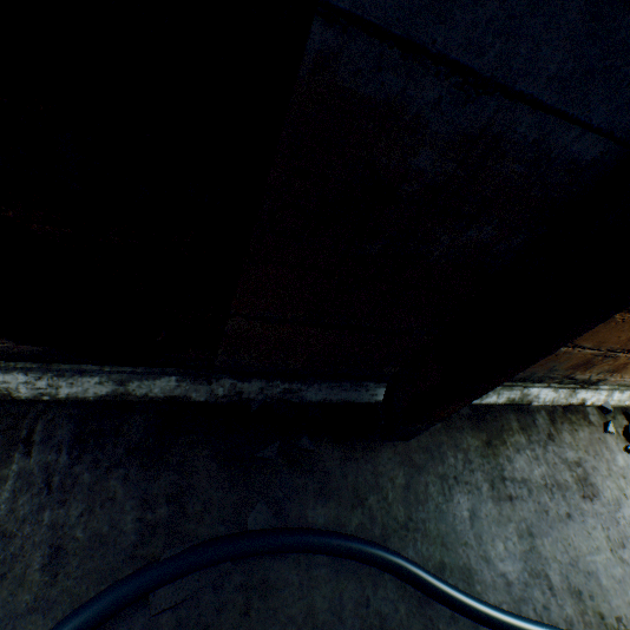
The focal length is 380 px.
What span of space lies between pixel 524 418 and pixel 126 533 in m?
2.38

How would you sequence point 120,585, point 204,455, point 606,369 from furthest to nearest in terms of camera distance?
point 606,369, point 204,455, point 120,585

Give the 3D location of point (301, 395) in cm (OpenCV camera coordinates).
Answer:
(-6, 42, 195)

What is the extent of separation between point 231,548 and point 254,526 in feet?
0.46

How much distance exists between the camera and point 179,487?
5.22 feet

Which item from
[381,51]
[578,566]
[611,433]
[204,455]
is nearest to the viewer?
[381,51]

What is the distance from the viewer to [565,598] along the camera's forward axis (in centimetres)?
184

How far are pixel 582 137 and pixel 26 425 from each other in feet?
6.99

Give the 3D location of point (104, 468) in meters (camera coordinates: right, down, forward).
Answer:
(-0.84, 0.62, 1.55)

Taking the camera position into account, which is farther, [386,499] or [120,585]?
[386,499]

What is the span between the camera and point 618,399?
2830 mm

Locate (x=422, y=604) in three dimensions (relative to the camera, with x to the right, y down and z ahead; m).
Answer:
(0.49, 1.29, 1.62)

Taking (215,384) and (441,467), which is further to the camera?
(441,467)

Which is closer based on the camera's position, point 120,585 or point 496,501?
point 120,585

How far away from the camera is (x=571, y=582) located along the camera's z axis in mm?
1901

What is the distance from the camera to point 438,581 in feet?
5.27

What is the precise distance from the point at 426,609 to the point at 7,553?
1.64 metres

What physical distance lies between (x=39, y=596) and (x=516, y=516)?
2.18m

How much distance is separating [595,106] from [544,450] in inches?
86.4

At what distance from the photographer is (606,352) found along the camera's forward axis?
7.14ft

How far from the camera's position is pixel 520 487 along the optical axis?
214cm

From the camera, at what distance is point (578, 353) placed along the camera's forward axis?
7.00 ft

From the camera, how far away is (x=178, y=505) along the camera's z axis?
155cm
